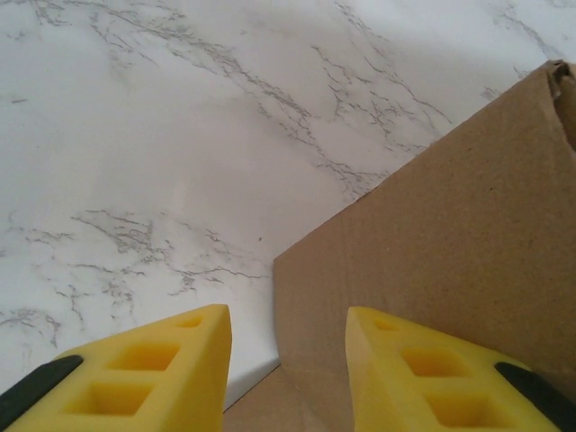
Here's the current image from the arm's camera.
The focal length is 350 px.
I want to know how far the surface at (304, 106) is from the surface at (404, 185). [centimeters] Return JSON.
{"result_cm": 15.0}

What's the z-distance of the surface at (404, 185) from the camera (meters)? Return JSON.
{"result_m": 0.098}

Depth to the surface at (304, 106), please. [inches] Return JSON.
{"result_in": 9.1}

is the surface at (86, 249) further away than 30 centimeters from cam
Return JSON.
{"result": false}

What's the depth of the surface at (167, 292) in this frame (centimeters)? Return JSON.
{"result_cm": 18.0}

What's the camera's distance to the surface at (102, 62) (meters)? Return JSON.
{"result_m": 0.195}

